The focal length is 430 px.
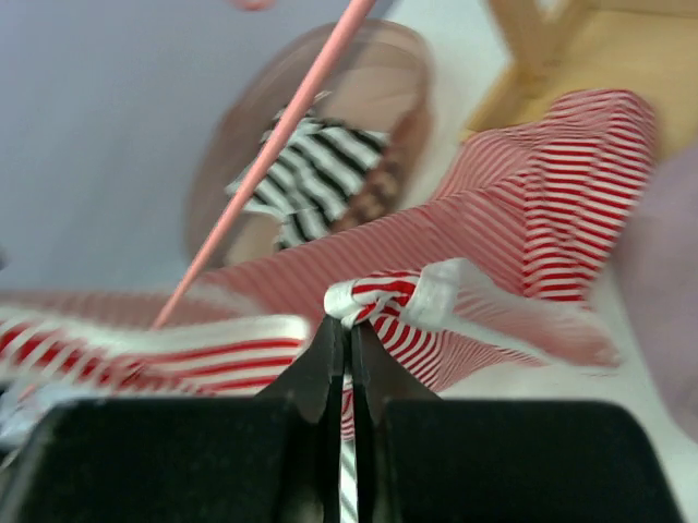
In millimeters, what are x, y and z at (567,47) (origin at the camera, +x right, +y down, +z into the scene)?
(251, -257, 496)

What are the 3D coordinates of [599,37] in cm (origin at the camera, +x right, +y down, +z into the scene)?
(28.1, -26.2, 48.3)

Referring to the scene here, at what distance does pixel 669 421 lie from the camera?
0.34 m

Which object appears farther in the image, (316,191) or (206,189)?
(206,189)

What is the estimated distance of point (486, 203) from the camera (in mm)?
392

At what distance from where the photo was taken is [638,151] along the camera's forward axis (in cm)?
37.1

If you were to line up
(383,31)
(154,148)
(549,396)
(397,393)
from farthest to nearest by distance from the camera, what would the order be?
1. (154,148)
2. (383,31)
3. (549,396)
4. (397,393)

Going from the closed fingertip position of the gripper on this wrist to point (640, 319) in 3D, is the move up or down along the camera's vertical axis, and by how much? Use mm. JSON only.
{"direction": "down", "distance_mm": 27}

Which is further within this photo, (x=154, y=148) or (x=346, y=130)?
(x=154, y=148)

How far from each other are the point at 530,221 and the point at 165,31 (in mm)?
551

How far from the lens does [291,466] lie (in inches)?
1.57

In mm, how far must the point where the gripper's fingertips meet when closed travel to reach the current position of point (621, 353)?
332

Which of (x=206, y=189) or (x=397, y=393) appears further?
(x=206, y=189)

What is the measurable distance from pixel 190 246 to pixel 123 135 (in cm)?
18.8

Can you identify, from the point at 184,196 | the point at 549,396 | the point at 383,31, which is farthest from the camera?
the point at 184,196

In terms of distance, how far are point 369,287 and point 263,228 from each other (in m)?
0.64

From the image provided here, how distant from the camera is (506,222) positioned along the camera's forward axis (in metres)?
0.39

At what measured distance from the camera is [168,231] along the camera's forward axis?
2.413 ft

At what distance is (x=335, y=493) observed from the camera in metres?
0.06

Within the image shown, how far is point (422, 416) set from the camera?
1.29 inches

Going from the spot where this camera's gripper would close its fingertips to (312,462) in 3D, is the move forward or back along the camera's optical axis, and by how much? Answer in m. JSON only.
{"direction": "back", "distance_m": 0.098}

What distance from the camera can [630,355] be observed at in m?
0.37

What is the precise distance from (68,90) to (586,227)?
25.29 inches

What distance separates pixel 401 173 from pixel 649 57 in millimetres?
288

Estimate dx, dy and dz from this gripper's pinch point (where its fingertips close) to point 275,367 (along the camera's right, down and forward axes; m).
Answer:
(-0.030, 0.022, 0.024)

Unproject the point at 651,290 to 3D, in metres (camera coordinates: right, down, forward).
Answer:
(0.254, 0.021, 0.359)

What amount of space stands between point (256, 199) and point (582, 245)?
0.51 metres
